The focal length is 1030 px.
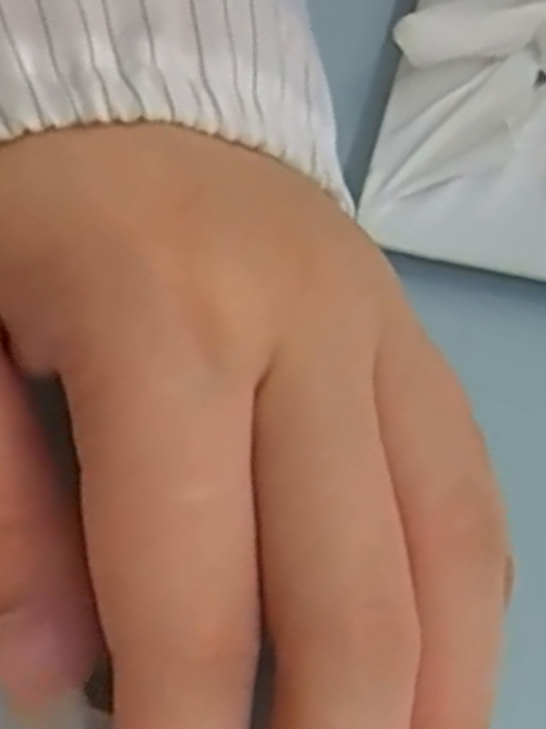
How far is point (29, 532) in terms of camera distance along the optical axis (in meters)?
0.140

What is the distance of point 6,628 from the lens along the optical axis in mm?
143

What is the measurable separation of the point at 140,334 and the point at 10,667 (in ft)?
0.173

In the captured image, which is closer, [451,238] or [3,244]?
[3,244]

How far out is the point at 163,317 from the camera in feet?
0.412

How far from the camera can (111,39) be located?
5.66 inches

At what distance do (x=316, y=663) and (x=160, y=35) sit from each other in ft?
0.292

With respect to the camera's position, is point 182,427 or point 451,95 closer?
point 182,427

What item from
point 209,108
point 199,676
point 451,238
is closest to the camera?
point 199,676

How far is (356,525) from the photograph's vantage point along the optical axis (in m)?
0.126

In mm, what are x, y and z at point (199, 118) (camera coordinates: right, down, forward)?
(-11, -36, 147)

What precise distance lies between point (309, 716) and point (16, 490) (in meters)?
0.050

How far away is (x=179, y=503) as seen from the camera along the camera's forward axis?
0.122 m

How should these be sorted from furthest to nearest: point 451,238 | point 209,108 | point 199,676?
point 451,238
point 209,108
point 199,676

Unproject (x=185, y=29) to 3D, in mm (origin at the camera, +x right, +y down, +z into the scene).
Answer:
(-13, -50, 150)

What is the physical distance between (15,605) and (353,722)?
0.167ft

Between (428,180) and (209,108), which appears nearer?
(209,108)

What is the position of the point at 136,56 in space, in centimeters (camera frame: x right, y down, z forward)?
(-1.9, -4.3, 14.4)

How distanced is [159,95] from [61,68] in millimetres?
14

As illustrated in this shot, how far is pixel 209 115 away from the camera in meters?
0.148

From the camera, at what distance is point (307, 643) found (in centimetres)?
11.9

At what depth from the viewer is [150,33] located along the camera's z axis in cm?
14.6

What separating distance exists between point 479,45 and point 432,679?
13.5 cm
